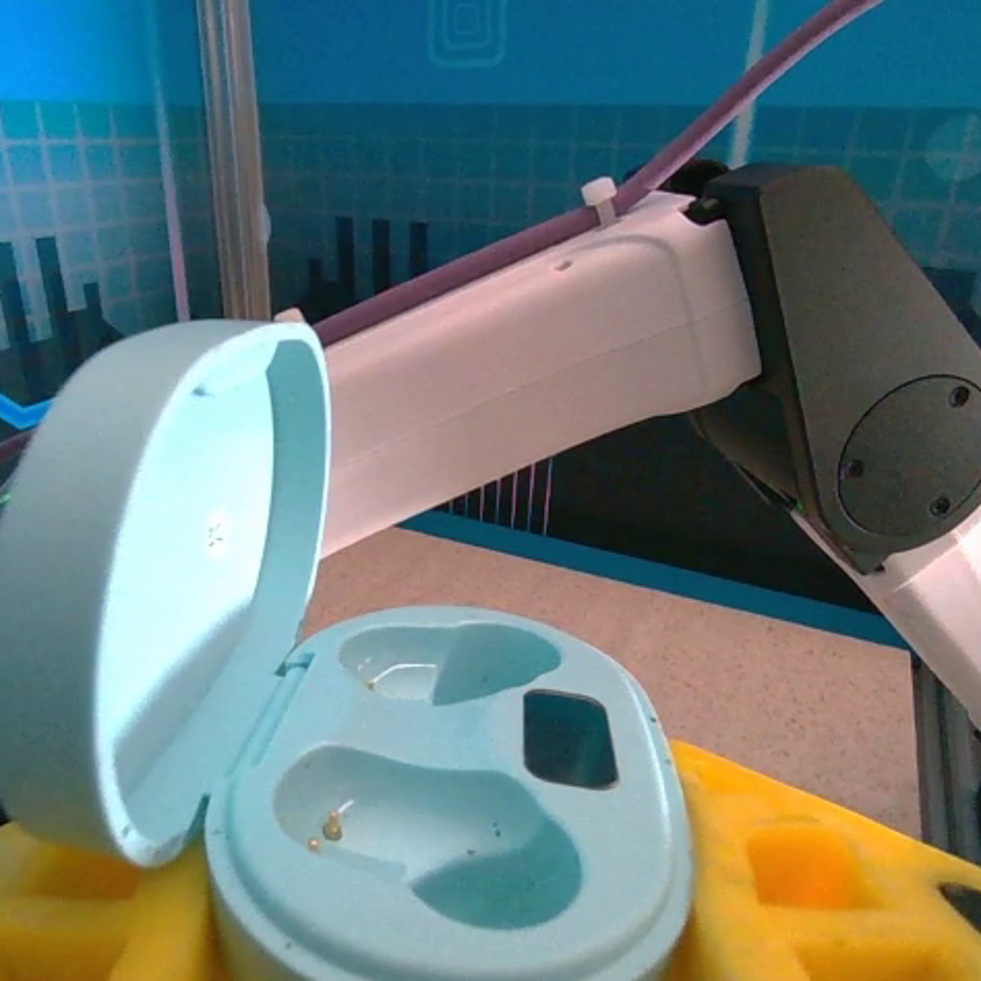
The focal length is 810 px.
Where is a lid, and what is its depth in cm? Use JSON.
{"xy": [158, 547], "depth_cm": 6.8}
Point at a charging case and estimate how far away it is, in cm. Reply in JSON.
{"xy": [429, 795], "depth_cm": 6.5}
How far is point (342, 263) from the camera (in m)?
0.84
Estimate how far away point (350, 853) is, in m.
0.06
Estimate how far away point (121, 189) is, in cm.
74.6
